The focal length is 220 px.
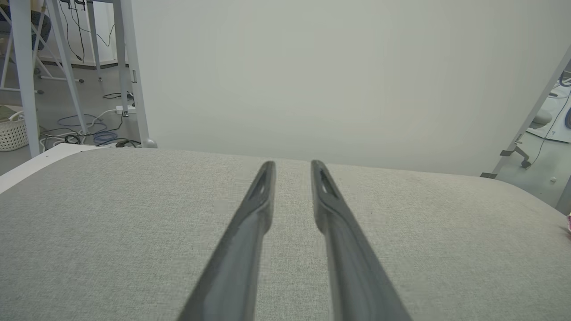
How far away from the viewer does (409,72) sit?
23.46 inches

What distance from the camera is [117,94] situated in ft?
5.836

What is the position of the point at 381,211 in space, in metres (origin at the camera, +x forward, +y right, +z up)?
(0.342, 0.153, -0.092)

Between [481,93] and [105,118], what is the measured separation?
1901 mm

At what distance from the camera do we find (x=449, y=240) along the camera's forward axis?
1.002 ft

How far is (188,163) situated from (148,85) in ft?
1.247

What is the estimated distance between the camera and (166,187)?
1.084 ft

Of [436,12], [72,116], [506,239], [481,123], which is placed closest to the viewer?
[506,239]

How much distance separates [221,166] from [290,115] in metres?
0.322

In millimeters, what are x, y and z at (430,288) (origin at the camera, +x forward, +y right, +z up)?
(236, 164, -153)

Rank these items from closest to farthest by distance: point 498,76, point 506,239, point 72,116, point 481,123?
point 506,239, point 498,76, point 481,123, point 72,116

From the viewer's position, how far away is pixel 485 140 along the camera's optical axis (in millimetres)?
689

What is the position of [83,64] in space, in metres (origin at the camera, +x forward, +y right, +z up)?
(2.192, -2.122, 0.933)

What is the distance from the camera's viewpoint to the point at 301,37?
0.561 m

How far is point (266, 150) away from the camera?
0.722 meters

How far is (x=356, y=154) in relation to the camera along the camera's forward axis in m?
0.723

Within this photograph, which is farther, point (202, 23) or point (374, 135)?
point (374, 135)

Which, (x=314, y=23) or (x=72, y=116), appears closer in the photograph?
(x=314, y=23)

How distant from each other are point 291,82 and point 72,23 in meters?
2.746

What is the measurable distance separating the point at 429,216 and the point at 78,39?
3138mm

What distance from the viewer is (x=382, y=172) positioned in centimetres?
49.6

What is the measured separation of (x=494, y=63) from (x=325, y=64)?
18.56 inches

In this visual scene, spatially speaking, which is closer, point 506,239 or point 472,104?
point 506,239
